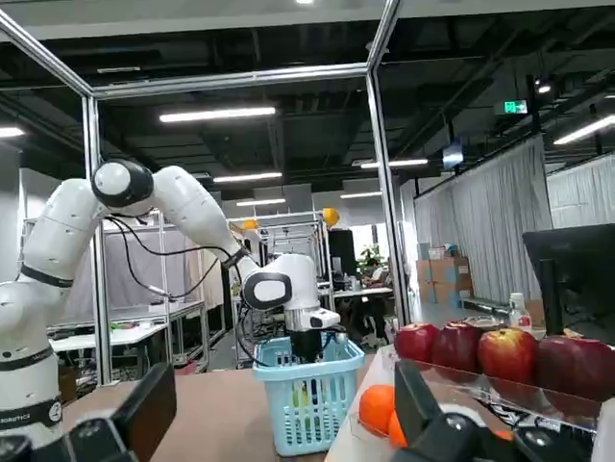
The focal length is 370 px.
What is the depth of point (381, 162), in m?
1.442
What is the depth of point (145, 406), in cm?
11.5
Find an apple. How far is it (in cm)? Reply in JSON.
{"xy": [455, 344], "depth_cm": 52.6}
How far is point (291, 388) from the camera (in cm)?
70.0
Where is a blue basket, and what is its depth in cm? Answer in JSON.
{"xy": [310, 397], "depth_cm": 70.5}
